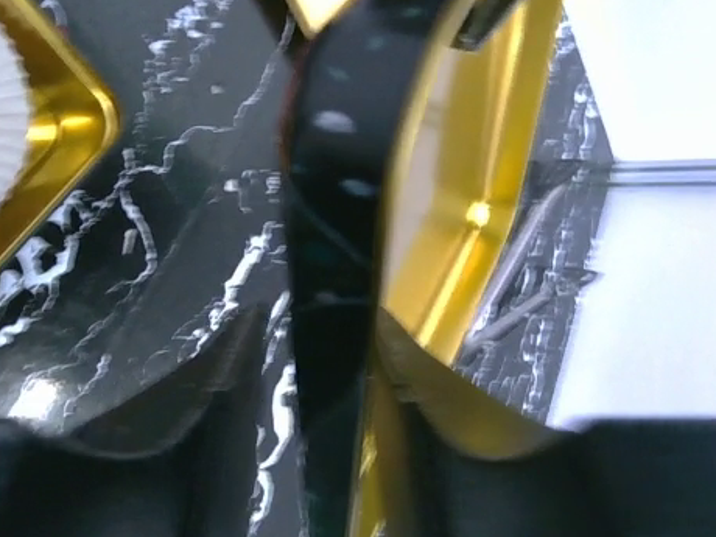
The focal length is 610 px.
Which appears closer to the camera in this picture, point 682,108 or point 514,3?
point 514,3

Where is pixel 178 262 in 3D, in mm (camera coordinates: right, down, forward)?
(-87, -3, 289)

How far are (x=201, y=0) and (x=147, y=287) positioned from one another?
5.56 inches

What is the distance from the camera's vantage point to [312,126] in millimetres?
93

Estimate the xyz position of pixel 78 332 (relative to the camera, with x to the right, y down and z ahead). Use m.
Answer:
(-0.118, 0.027, 0.252)

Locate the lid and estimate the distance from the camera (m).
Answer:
(344, 170), 0.096 m

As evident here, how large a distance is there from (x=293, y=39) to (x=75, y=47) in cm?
13.2

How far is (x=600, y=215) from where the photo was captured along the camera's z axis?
2.608ft

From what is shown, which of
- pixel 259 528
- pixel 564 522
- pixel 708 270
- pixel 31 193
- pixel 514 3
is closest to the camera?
pixel 564 522

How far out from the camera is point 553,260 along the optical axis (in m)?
0.67

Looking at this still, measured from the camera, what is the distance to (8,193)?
19.8cm

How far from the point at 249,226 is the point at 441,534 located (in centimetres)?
27.8

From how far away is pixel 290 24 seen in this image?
1.099 ft

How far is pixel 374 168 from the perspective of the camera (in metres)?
0.10

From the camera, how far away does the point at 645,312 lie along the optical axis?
2.439ft

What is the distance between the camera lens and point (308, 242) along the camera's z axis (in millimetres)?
106

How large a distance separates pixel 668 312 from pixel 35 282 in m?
0.70

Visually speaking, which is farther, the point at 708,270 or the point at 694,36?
the point at 708,270
